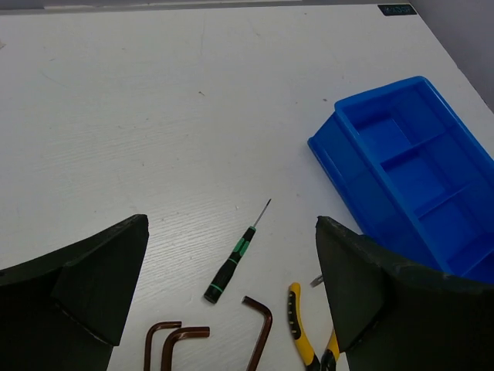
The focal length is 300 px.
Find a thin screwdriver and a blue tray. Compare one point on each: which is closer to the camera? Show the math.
Thin screwdriver: at (224, 276), depth: about 32.9 cm
Blue tray: at (411, 173), depth: about 48.0 cm
Depths: 32.9 < 48.0
Closer to the camera: thin screwdriver
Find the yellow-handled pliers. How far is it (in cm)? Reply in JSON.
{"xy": [332, 353], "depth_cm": 33.4}
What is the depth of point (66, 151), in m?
0.350
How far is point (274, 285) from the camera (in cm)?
35.4
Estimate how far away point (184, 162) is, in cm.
38.6
